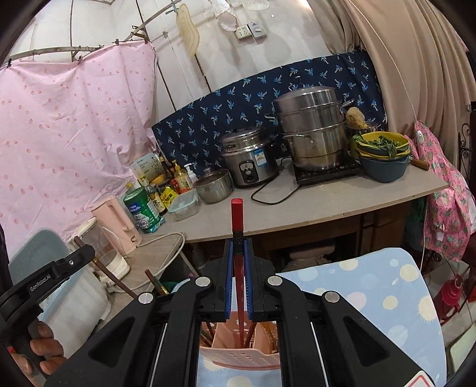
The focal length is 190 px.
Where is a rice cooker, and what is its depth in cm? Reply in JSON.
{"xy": [248, 158], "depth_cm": 80.3}
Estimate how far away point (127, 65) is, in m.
0.772
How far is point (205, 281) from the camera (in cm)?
7.5
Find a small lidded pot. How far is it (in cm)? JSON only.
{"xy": [214, 185], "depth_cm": 84.3}
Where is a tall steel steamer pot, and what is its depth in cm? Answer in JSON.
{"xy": [312, 131], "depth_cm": 59.9}
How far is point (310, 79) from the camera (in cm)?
78.4
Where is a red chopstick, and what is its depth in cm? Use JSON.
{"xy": [237, 217], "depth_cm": 11.0}
